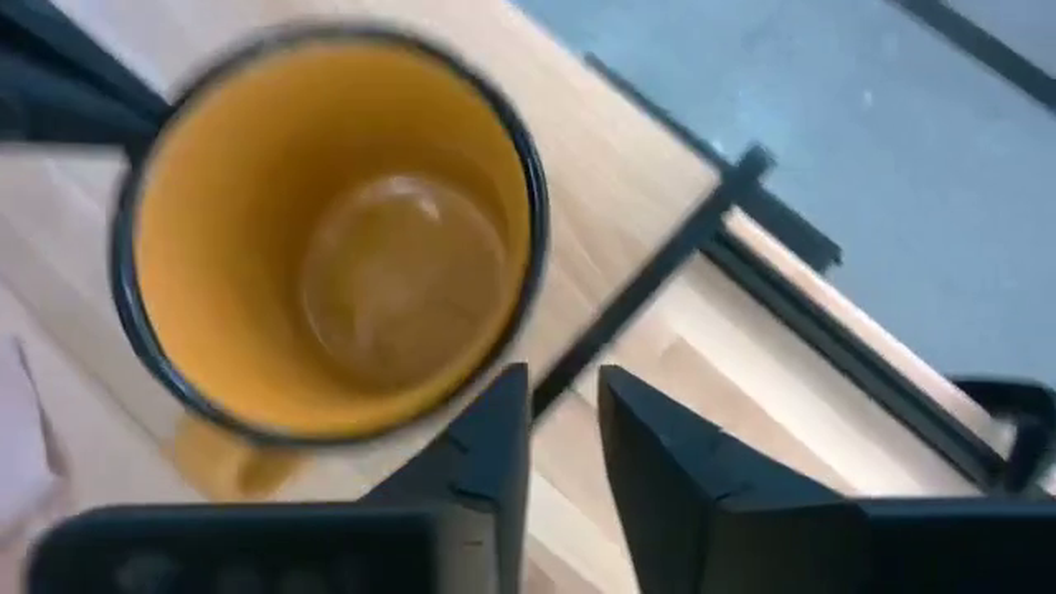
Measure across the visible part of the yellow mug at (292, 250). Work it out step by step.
Real span ≈ 11.0 cm
Edge pixels: (128, 333), (526, 134)
Apparent span = √((526 − 128)² + (333 − 134)²) = 445 px
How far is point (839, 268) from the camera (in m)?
1.197
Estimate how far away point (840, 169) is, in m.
1.228
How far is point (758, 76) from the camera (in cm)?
126.4
